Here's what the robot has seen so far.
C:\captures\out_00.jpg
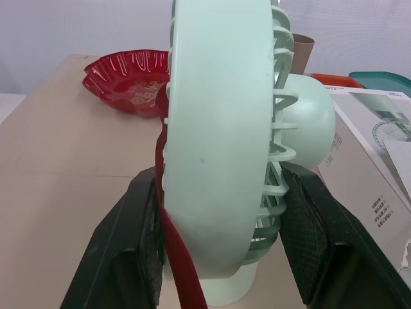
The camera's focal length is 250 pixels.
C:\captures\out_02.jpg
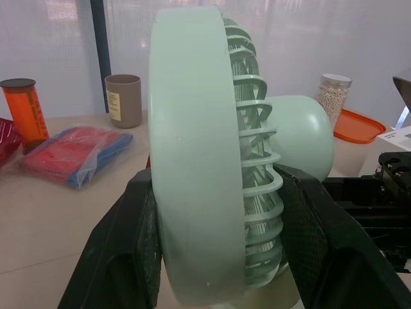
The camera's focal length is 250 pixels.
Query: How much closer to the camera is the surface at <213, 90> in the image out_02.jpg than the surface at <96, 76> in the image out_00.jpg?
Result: 37.2 centimeters
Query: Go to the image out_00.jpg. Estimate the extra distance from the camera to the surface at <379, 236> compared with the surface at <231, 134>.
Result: Approximately 16.8 centimeters
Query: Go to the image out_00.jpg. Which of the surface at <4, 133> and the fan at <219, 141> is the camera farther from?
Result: The surface at <4, 133>
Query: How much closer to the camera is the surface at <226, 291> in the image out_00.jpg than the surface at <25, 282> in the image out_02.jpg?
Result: 3.7 centimeters
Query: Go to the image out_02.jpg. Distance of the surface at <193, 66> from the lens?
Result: Approximately 7.4 centimeters
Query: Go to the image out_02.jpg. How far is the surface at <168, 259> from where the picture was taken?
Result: Approximately 7.2 centimeters
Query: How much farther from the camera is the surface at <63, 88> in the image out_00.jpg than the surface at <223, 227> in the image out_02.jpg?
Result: 38.8 centimeters
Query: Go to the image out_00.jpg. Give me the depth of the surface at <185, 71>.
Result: Approximately 6.2 centimeters
